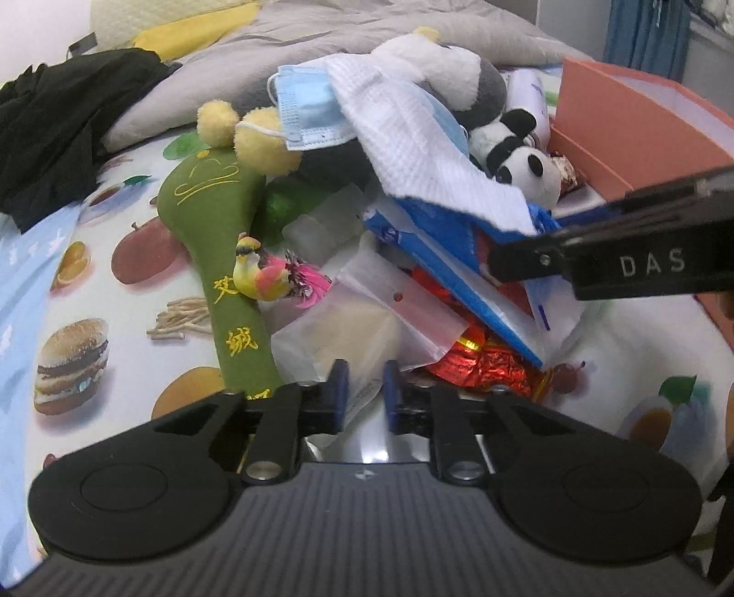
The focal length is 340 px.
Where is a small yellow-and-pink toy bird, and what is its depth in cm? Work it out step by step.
Location: (264, 276)
Edge pixels: (235, 260), (322, 297)
Apparent size = sqrt((322 - 235)**2 + (297 - 260)**2) = 95 px
Actual size ~ 5.4 cm
Depth = focal length * actual size / apparent size = 340 * 5.4 / 95 = 19.3 cm
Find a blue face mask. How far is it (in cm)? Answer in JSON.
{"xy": [312, 119], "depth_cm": 18.6}
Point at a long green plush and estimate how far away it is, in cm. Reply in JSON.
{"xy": [210, 198], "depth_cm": 22.5}
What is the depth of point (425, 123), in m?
0.20
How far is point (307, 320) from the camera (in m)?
0.18
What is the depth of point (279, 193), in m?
0.28
